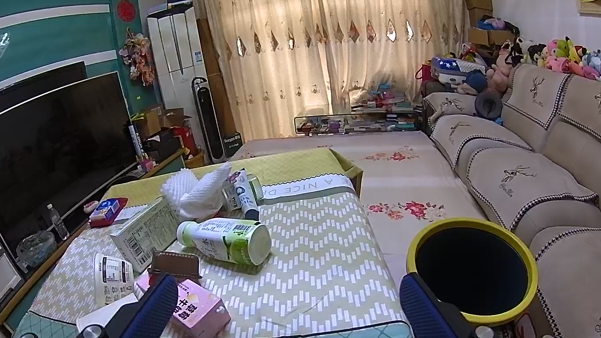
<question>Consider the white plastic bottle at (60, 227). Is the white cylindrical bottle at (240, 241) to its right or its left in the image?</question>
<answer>right</answer>
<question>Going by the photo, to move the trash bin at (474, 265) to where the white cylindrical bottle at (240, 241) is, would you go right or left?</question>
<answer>left</answer>
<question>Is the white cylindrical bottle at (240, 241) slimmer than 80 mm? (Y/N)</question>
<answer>Y</answer>
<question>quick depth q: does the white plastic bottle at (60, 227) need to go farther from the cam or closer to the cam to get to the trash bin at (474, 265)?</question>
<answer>closer</answer>
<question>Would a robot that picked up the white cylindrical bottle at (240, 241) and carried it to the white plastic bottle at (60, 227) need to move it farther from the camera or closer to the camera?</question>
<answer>farther</answer>
